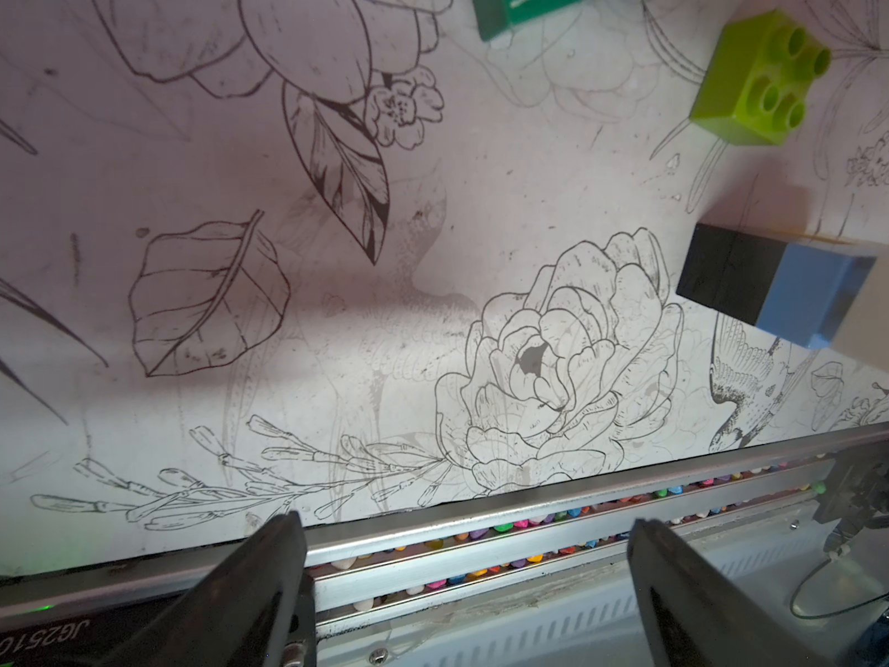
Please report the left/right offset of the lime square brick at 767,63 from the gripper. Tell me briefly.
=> Close to 0.102 meters to the right.
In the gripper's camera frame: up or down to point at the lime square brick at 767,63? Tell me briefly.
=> Looks like up.
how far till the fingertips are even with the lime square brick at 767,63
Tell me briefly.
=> The lime square brick at 767,63: 0.091 meters.
